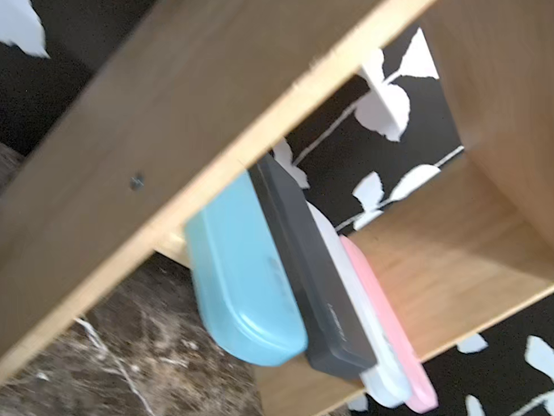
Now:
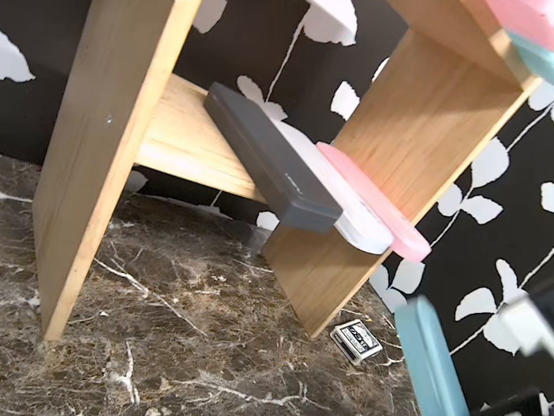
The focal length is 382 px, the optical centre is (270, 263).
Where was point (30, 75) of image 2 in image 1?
[44, 53]
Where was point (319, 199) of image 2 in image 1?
[359, 347]
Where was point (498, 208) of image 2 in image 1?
[483, 344]
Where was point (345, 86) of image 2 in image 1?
[374, 176]
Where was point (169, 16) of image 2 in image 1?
[277, 101]
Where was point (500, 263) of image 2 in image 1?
[471, 400]
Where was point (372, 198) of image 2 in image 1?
[390, 328]
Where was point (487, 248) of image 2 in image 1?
[461, 379]
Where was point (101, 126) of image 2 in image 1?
[122, 179]
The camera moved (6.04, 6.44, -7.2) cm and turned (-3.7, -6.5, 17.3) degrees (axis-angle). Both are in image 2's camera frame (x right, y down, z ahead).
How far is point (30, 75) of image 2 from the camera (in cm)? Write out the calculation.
Match in image 1: (44, 53)
Lens distortion: small, but non-square pixels can throw off triangulation
Depth by eye ≈ 50.0 cm
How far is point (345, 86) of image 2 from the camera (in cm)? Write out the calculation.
Match in image 1: (374, 176)
Lens distortion: small, but non-square pixels can throw off triangulation
Depth by eye ≈ 70.9 cm
